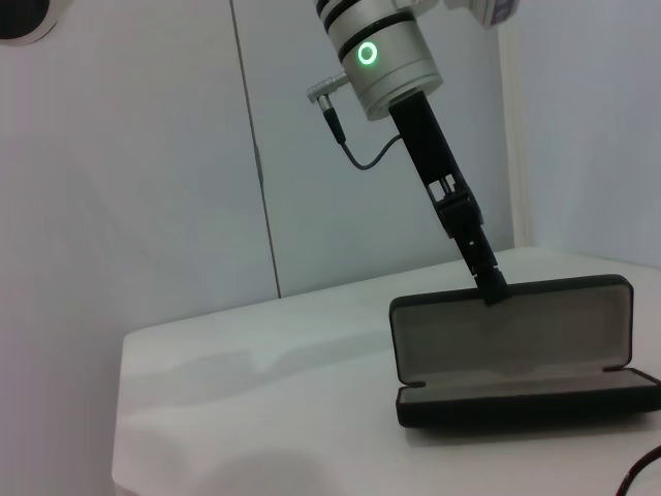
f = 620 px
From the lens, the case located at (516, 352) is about 42.9 centimetres away.
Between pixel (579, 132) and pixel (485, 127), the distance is 14.1 centimetres.
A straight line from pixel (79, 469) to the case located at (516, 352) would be 59.3 centimetres long.
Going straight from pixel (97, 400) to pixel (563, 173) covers 65.1 centimetres.
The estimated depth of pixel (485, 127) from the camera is 87.7 centimetres.
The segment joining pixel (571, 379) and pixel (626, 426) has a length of 4.3 centimetres.
